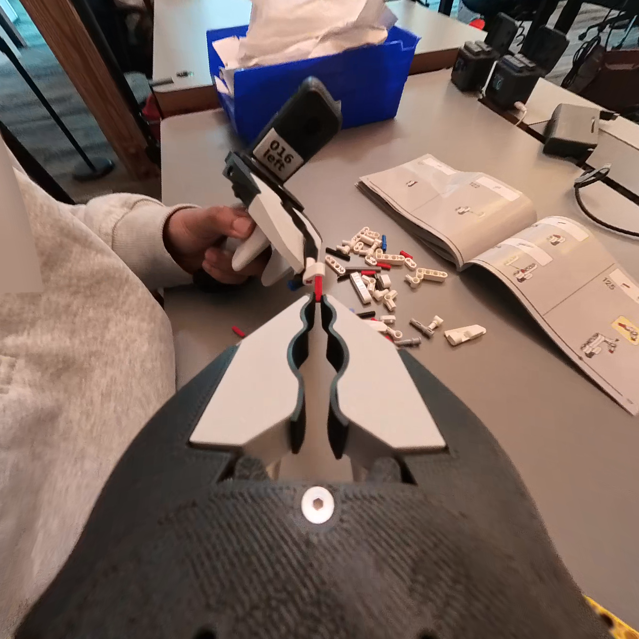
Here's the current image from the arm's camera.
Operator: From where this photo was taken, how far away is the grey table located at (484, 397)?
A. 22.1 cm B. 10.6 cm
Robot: A.
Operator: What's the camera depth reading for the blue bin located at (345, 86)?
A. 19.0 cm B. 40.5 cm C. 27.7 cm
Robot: B.
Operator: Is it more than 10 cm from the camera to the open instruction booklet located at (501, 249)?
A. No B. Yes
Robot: B.
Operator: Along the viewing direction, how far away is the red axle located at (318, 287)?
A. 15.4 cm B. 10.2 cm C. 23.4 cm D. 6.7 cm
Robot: A.
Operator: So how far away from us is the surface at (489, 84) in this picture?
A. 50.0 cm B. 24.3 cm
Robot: A.
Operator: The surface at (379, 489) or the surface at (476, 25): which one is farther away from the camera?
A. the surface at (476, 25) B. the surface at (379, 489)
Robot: A.
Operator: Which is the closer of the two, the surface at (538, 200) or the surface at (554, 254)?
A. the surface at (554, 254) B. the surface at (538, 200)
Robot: A.
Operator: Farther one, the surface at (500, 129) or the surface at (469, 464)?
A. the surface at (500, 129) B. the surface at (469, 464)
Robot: A.
